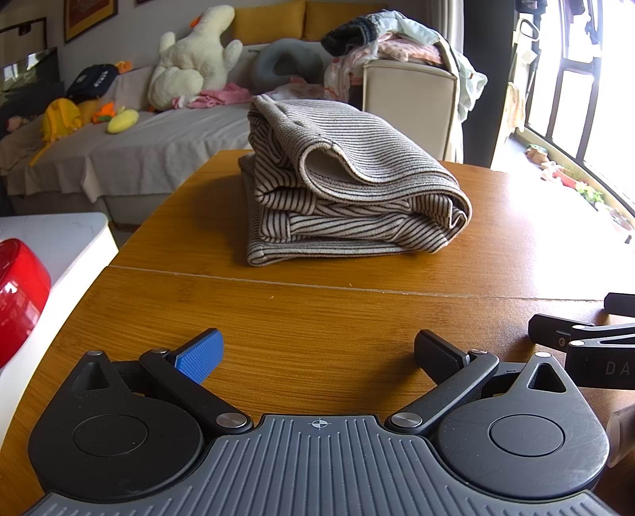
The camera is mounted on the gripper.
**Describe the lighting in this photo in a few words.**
Daylight from the right, with overexposed windows.

**What's the distance to the striped beige-and-brown garment at pixel (349, 187) from the camera position?**
7.2 inches.

**Camera distance of the surface at (468, 145)?**
44.1 inches.

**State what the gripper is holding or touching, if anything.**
Nothing; its jaws are open and empty.

**Which has the larger depth value, the grey sofa at pixel (151, 147) or the wooden table at pixel (318, 310)?**
The grey sofa.

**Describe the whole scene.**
A gripper with two dark jaws faces a wooden table in a living room, where a striped piece of fabric lies folded. Behind the table is a sofa with a pale plush toy, cushions and other soft items, next to a pile of clothes or cloths. Bright windows are on the right, and part of a shiny red object on a white surface is visible at the left.

